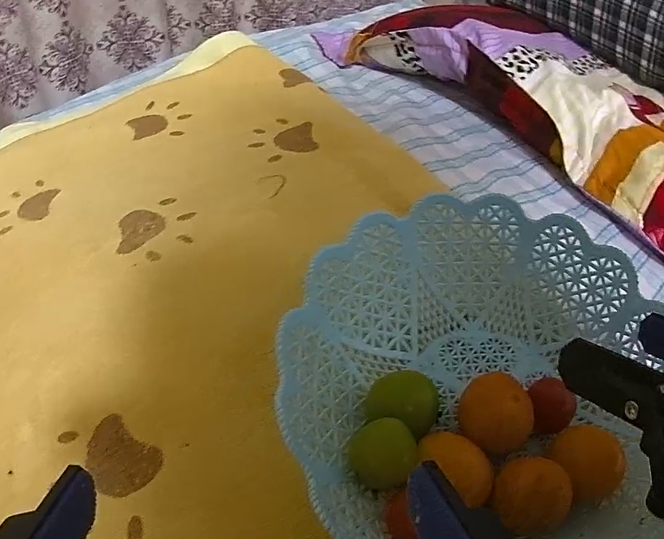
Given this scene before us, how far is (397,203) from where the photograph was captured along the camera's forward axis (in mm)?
321

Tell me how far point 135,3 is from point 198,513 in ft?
2.644

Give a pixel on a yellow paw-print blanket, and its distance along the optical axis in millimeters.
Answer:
(37,318), 235 millimeters

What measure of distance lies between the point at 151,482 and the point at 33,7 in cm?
75.5

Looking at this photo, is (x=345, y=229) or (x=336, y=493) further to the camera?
(x=345, y=229)

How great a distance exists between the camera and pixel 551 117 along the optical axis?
0.358m

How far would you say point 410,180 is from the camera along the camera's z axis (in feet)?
1.107

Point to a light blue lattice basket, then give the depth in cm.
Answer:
(474,260), 25.7 cm

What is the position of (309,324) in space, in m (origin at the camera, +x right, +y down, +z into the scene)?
(-0.010, 0.025, 0.201)

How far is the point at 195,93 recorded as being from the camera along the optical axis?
427mm

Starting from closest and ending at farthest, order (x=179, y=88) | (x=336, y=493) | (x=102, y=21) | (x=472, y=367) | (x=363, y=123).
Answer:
(x=336, y=493)
(x=472, y=367)
(x=363, y=123)
(x=179, y=88)
(x=102, y=21)

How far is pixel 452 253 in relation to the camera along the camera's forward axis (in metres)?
0.255

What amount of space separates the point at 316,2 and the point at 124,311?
0.949m

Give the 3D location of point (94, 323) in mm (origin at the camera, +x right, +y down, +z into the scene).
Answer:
(-139, 29, 235)

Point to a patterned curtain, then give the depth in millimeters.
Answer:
[1, 13], 525 millimeters

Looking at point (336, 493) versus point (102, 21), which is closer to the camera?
point (336, 493)

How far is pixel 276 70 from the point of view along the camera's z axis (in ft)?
1.495

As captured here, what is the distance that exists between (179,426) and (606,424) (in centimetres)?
22.8

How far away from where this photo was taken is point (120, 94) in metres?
0.447

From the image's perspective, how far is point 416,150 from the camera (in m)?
0.392
